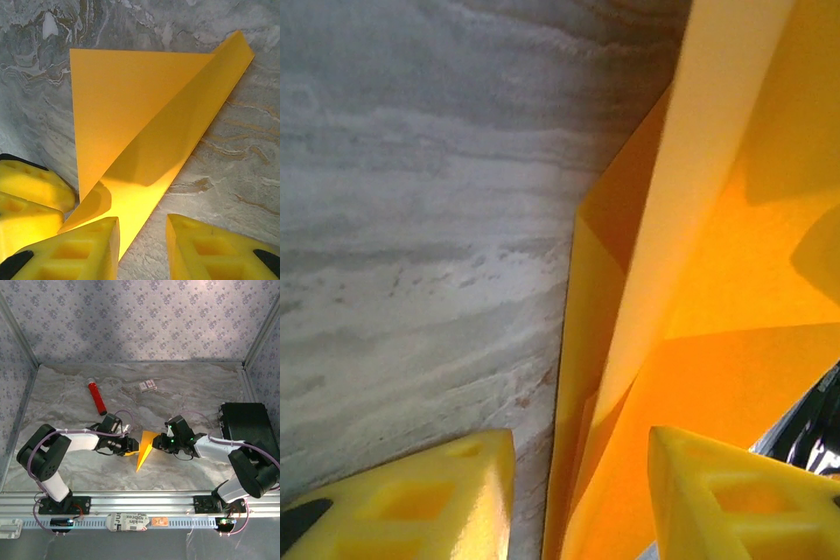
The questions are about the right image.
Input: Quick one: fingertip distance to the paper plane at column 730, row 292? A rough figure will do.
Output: About 6 cm.
